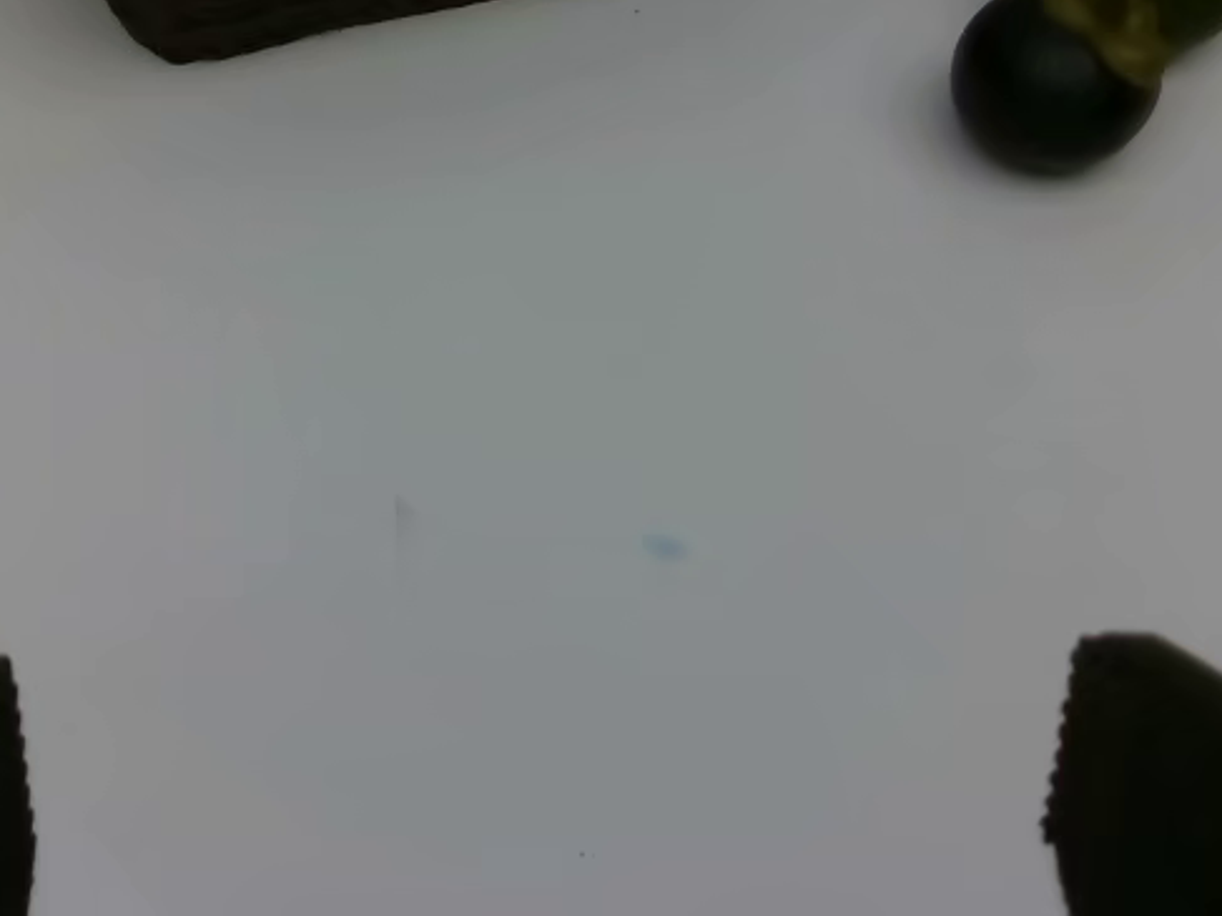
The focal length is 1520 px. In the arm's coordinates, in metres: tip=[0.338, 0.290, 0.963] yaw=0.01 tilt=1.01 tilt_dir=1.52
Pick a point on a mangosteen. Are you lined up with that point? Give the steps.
Mangosteen: at (1050, 89)
Spot straight below the gripper: below the image
Gap right in the image ≈ 0.186 m
Gap up in the image ≈ 0.277 m
Image right, in the arm's axes = (cos(yaw), sin(yaw)) = (cos(0.01), sin(0.01)) = (1.000, 0.010)
Image up, in the arm's axes = (-sin(yaw), cos(yaw)) = (-0.010, 1.000)
Move = gap right · image right + gap up · image up = 0.186 · (1.000, 0.010) + 0.277 · (-0.010, 1.000) = (0.183, 0.279) m
Target = tip + move = (0.338, 0.290) + (0.183, 0.279) = (0.521, 0.569) m
Length of the move = √(0.183² + 0.279²) = 0.334 m
Lined up (within 0.02 m)? 0.334 ≥ 0.02, so no
